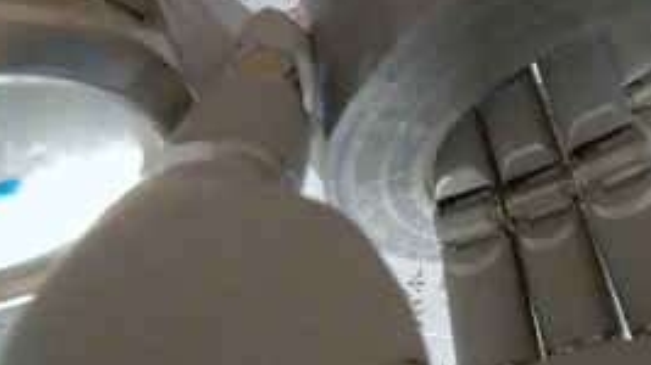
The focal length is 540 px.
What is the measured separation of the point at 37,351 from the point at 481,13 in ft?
0.225

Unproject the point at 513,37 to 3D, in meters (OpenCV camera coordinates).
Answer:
(0.031, -0.022, 0.086)

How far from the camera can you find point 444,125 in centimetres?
10.2

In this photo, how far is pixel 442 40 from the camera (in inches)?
3.41

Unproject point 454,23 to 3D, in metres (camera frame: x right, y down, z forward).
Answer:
(0.021, -0.023, 0.085)

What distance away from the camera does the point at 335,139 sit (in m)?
0.103

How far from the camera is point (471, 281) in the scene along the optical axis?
0.097m

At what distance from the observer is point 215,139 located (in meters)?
0.084

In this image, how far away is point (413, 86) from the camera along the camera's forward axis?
0.308 ft

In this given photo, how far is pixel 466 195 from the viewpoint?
105 mm

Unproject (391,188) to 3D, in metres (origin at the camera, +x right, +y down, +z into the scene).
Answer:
(0.015, 0.001, 0.115)

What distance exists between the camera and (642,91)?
98mm

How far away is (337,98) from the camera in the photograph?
100mm
